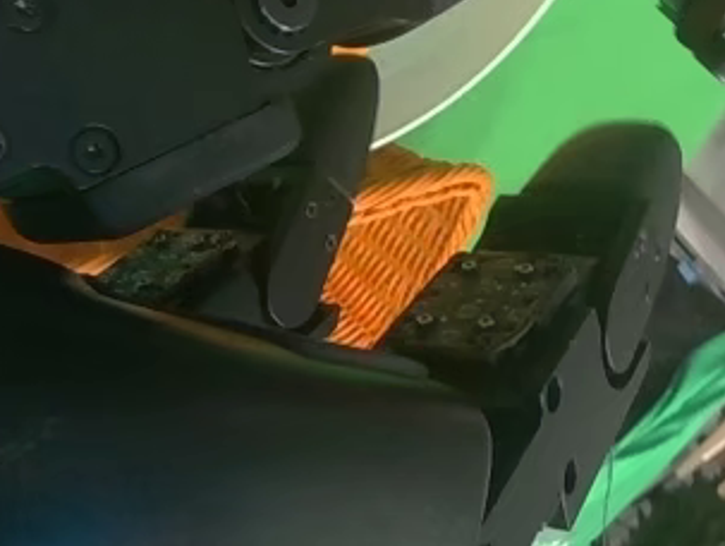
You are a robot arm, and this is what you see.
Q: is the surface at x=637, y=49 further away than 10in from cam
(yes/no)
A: yes
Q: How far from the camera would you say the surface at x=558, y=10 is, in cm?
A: Its depth is about 53.0cm.
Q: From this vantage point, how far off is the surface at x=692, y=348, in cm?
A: Estimated at 123.6cm.
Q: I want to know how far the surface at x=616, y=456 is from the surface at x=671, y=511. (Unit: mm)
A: About 2892mm, straight-line.
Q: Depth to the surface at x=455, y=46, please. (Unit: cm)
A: I'd say 37.6cm.
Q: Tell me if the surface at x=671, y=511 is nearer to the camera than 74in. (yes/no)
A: no
